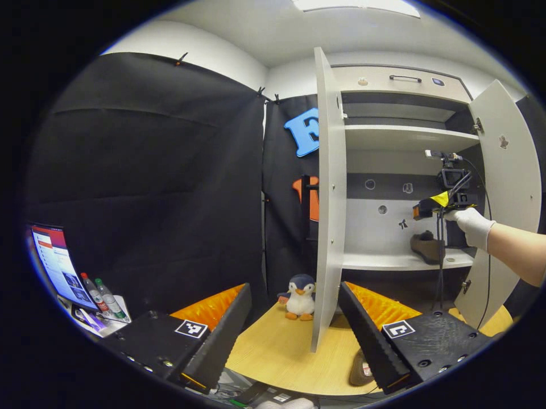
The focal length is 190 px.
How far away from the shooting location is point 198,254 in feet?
2.82

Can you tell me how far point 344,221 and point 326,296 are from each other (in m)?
0.24

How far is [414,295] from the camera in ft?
1.46

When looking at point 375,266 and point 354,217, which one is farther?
point 354,217

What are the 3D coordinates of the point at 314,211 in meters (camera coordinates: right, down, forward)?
(0.258, 0.046, 1.103)

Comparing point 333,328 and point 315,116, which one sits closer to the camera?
point 333,328

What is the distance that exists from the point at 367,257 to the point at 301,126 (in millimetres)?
996

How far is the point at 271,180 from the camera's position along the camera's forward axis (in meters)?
1.21

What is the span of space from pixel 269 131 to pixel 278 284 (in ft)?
4.27

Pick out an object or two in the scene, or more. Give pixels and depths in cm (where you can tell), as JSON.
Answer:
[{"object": "penguin plush", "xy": [300, 296], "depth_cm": 70.5}, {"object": "wooden table", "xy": [280, 351]}, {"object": "monitor", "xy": [56, 264]}]

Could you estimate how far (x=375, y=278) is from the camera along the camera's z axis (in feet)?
2.14

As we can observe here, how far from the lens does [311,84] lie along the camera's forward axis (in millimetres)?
1069

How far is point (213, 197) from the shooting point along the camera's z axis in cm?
93.2

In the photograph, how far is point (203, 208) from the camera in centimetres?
88.9

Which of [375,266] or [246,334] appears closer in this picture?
[375,266]

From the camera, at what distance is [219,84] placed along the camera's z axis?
0.80 m

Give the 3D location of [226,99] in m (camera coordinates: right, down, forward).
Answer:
(-0.298, -0.689, 0.873)

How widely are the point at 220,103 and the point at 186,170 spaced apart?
1.554 ft
